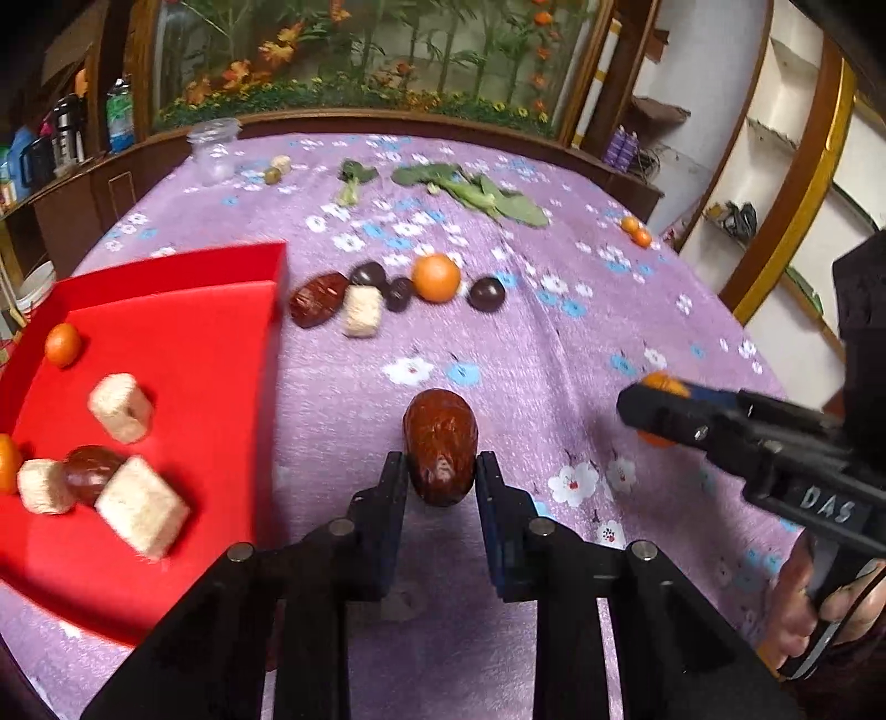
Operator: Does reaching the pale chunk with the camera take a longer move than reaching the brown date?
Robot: yes
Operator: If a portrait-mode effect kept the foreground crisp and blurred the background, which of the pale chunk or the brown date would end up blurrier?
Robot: the pale chunk
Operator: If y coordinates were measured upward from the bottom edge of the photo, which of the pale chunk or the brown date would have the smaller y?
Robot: the brown date
